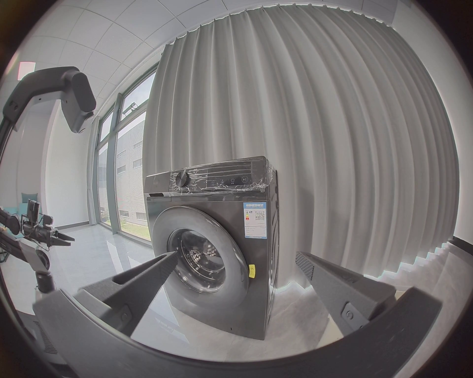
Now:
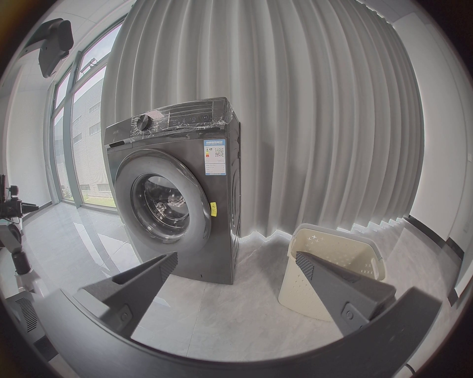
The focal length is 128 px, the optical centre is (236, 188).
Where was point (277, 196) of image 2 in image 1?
[318, 245]
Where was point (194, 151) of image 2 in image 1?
[233, 213]
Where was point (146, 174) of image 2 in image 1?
[183, 229]
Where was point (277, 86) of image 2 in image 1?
[310, 128]
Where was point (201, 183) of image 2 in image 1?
[240, 246]
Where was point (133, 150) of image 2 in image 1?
[171, 205]
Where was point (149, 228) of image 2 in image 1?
[184, 279]
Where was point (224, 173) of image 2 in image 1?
[265, 236]
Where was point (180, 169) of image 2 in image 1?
[218, 230]
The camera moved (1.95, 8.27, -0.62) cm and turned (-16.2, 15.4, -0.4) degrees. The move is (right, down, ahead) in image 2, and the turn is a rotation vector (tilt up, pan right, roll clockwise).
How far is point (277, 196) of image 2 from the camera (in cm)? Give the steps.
In image 1: (318, 245)
Lens distortion: too large to triangulate
Depth by eye ≈ 88.2 cm
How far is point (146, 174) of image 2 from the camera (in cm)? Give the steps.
In image 1: (183, 229)
Lens distortion: too large to triangulate
Depth by eye ≈ 43.2 cm
